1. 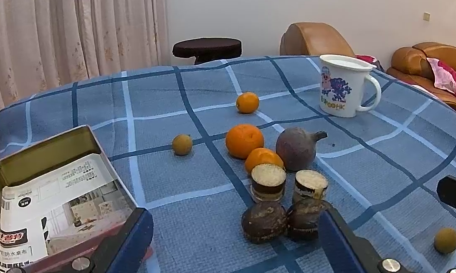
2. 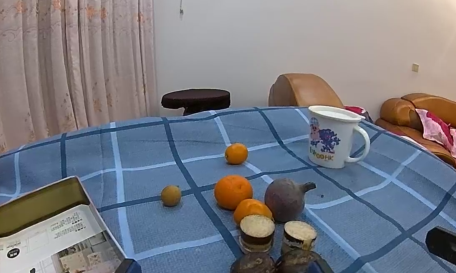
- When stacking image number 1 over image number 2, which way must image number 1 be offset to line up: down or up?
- Down
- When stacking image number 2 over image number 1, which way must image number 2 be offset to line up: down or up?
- Up
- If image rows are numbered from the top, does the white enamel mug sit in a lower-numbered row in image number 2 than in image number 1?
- No
